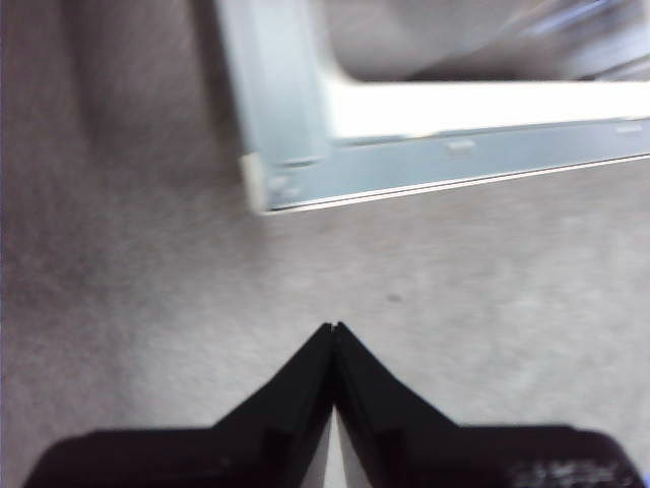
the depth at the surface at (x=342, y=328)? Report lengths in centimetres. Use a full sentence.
Measured from the camera, the surface at (x=342, y=328) is 12.6 centimetres away.

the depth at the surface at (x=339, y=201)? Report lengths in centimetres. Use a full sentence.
Measured from the camera, the surface at (x=339, y=201) is 15.2 centimetres away.

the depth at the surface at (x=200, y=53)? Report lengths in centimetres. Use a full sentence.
Measured from the camera, the surface at (x=200, y=53) is 17.3 centimetres away.

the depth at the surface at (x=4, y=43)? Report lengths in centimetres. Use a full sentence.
Measured from the camera, the surface at (x=4, y=43) is 14.4 centimetres away.

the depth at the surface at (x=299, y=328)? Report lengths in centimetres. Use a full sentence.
Measured from the camera, the surface at (x=299, y=328) is 19.3 centimetres away.

